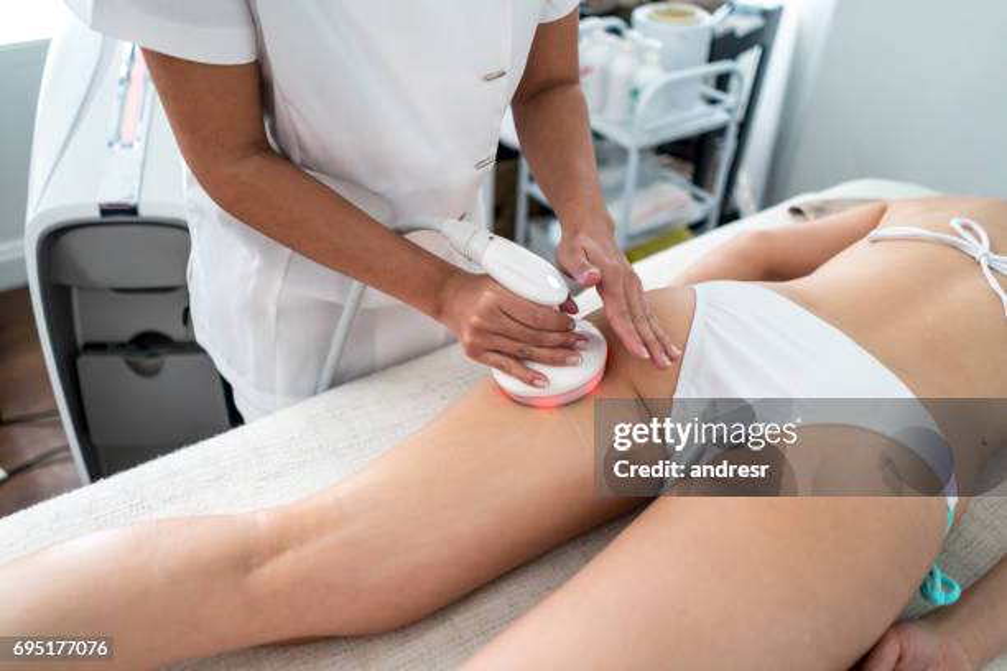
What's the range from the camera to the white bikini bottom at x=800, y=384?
110.9 cm.
